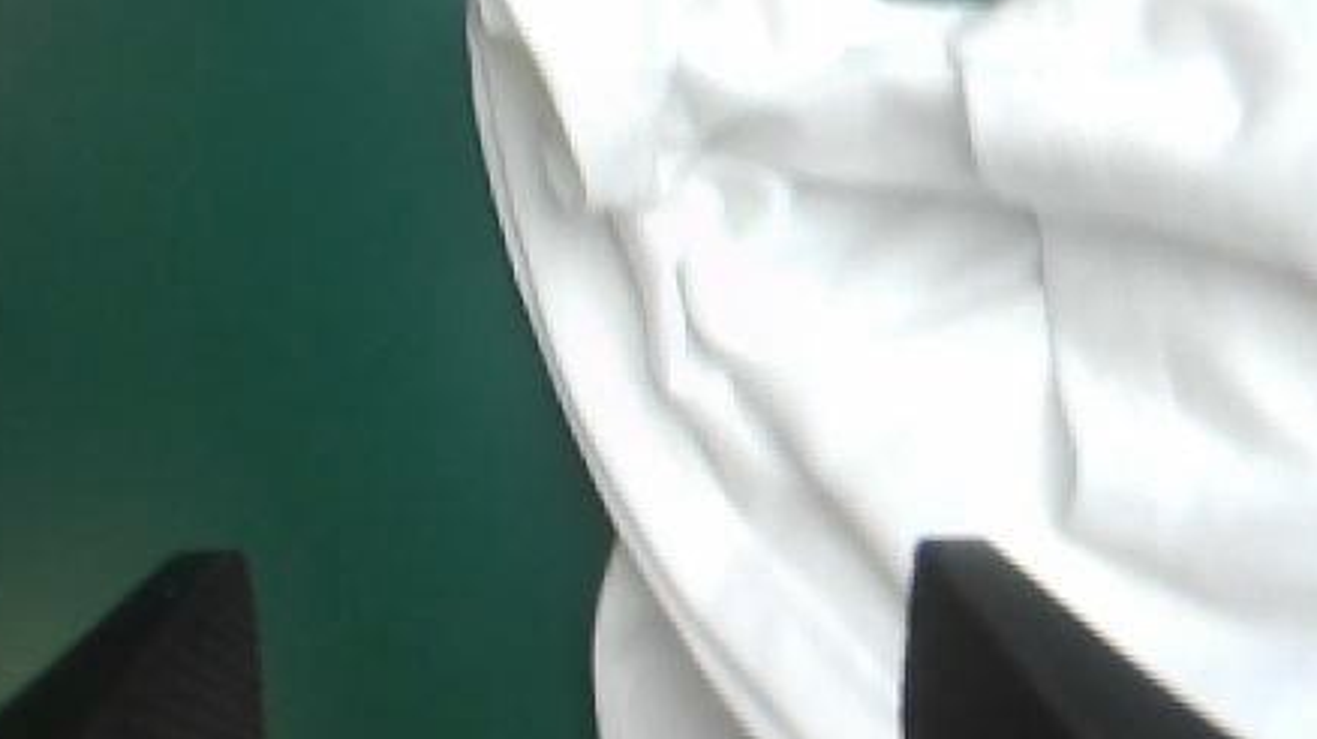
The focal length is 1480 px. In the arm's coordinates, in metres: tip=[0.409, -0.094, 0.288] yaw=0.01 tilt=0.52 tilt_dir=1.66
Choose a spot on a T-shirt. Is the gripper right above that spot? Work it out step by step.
T-shirt: at (1062, 304)
Going straight down, the gripper lands at: (622, 549)
Offset right in the picture ≈ 0.095 m
Offset up in the picture ≈ 0.050 m
Picture right, in the arm's axes = (cos(yaw), sin(yaw)) = (cos(0.01), sin(0.01)) = (1.000, 0.010)
Picture up, in the arm's axes = (-sin(yaw), cos(yaw)) = (-0.010, 1.000)
Move = offset right · picture right + offset up · picture up = 0.095 · (1.000, 0.010) + 0.050 · (-0.010, 1.000) = (0.095, 0.051) m
Target = tip + move = (0.409, -0.094) + (0.095, 0.051) = (0.504, -0.043) m
Length of the move = √(0.095² + 0.051²) = 0.108 m
Lined up (within 0.02 m)? 0.108 ≥ 0.02, so no
